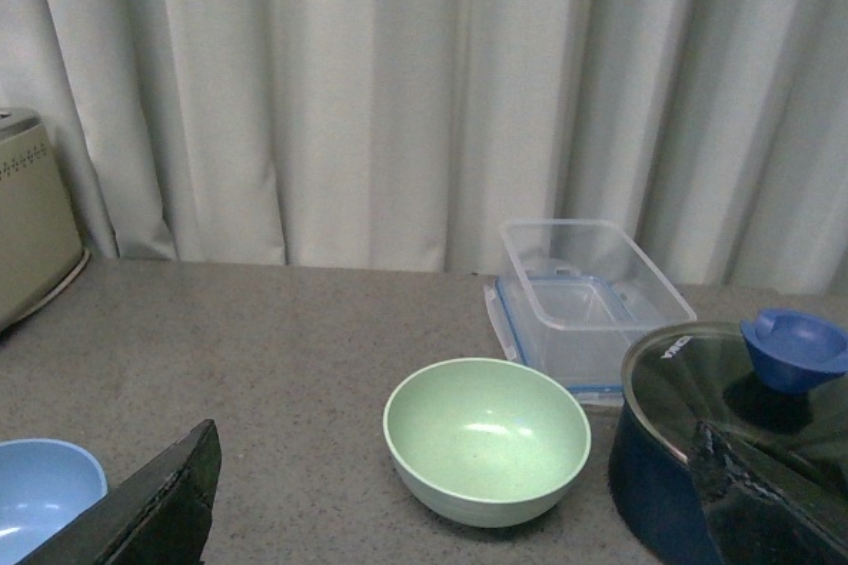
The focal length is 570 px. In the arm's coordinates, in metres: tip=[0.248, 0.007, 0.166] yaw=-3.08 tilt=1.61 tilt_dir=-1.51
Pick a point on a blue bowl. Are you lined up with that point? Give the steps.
Blue bowl: pixel (798, 349)
Going straight down, the gripper lands: below the image
Offset right in the image ≈ 0.216 m
Offset up in the image ≈ 0.193 m
Image right, in the arm's axes = (cos(yaw), sin(yaw)) = (cos(-3.08), sin(-3.08)) = (-0.998, -0.062)
Image up, in the arm's axes = (-sin(yaw), cos(yaw)) = (0.062, -0.998)
Move = offset right × image right + offset up × image up = 0.216 × (-0.998, -0.062) + 0.193 × (0.062, -0.998) = (-0.204, -0.206) m
Goal = tip + move = (0.248, 0.007) + (-0.204, -0.206) = (0.044, -0.199) m
Distance to move = √((-0.204)² + (-0.206)²) = 0.290 m
Lined up (within 0.02 m)? 0.290 ≥ 0.02, so no
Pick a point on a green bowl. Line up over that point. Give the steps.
Green bowl: pixel (486, 435)
Going straight down, the gripper lands: below the image
Offset right in the image ≈ 0.055 m
Offset up in the image ≈ 0.257 m
Image right, in the arm's axes = (cos(yaw), sin(yaw)) = (cos(-3.08), sin(-3.08)) = (-0.998, -0.062)
Image up, in the arm's axes = (-sin(yaw), cos(yaw)) = (0.062, -0.998)
Move = offset right × image right + offset up × image up = 0.055 × (-0.998, -0.062) + 0.257 × (0.062, -0.998) = (-0.039, -0.260) m
Goal = tip + move = (0.248, 0.007) + (-0.039, -0.260) = (0.209, -0.253) m
Distance to move = √((-0.039)² + (-0.260)²) = 0.263 m
Lined up before the move (within 0.02 m)? 0.263 ≥ 0.02, so no
